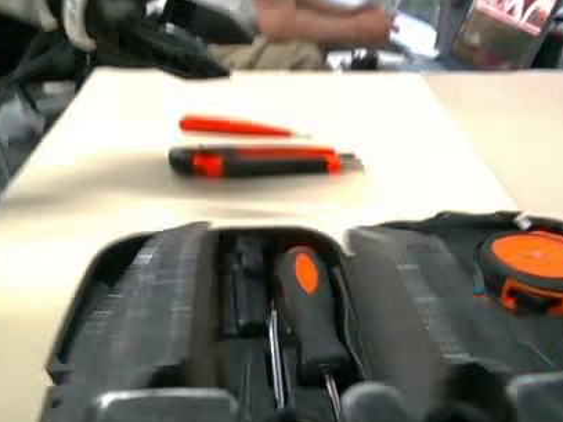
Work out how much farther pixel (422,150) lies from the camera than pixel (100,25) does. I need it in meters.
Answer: 0.14 metres
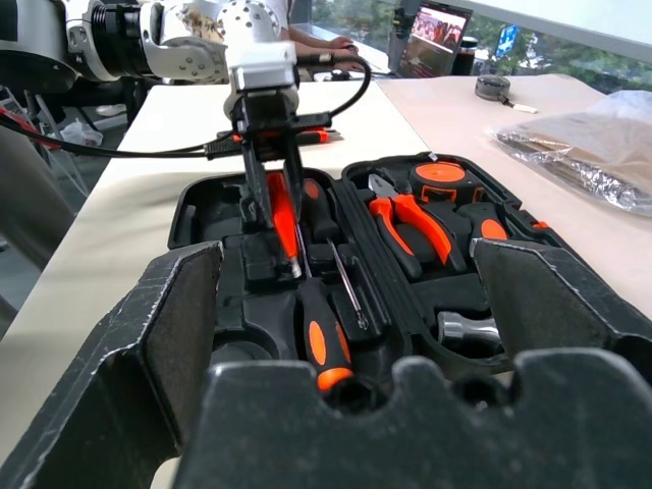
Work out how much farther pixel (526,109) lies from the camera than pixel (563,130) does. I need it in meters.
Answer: 0.16 metres
